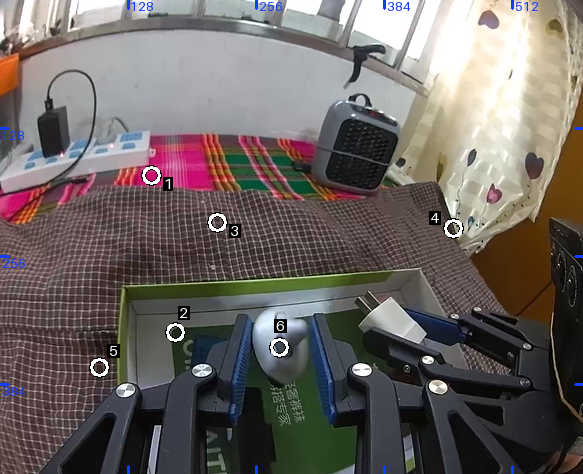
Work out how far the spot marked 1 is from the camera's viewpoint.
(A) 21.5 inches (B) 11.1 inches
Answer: B
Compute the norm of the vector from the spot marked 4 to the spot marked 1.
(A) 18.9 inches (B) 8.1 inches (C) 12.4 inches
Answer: A
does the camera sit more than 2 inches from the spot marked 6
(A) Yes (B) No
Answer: A
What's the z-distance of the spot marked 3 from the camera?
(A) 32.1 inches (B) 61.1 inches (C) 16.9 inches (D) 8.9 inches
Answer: D
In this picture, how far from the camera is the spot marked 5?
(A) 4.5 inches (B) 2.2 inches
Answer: A
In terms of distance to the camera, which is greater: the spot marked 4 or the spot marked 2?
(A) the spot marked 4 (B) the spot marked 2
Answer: A
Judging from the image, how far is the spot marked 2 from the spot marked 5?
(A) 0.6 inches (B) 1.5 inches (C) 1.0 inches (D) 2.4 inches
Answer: D
